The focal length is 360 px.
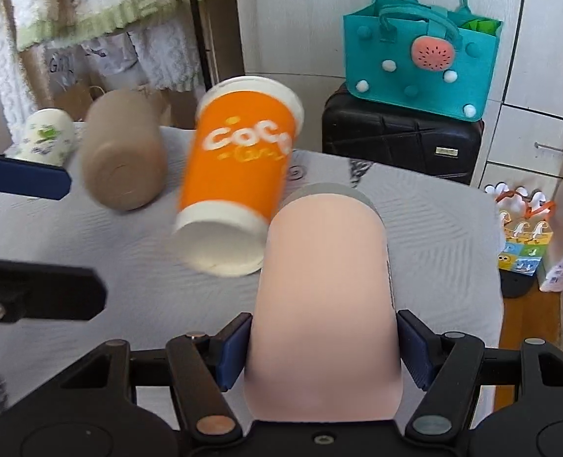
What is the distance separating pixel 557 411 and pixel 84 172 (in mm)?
304

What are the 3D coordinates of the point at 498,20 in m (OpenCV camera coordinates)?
(0.445, -0.449, 0.581)

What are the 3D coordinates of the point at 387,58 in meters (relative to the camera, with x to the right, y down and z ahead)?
(0.196, -0.329, 0.628)

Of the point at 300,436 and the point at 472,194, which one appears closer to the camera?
the point at 300,436

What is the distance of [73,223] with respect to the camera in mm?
291

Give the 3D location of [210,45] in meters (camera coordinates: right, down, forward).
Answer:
(-0.242, -0.588, 1.062)

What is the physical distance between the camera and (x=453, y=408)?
57 mm

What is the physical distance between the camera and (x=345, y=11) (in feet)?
2.471

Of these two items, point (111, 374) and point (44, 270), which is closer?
point (111, 374)

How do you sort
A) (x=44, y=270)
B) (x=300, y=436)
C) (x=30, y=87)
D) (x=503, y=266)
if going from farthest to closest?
(x=503, y=266), (x=30, y=87), (x=44, y=270), (x=300, y=436)

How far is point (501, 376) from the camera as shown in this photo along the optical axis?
0.259 ft

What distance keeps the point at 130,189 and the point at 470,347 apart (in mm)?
260

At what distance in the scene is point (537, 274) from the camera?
3.085 feet

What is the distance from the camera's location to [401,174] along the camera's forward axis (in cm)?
29.5

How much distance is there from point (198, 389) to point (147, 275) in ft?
0.615

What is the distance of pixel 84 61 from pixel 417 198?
62.61 inches

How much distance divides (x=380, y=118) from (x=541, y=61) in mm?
452

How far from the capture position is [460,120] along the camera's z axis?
0.664m

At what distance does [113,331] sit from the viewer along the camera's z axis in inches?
8.34

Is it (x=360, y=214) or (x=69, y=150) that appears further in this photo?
(x=69, y=150)

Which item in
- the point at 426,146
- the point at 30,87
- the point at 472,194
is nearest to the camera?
the point at 472,194

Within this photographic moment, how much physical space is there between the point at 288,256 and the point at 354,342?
0.043 m

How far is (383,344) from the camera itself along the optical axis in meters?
0.113
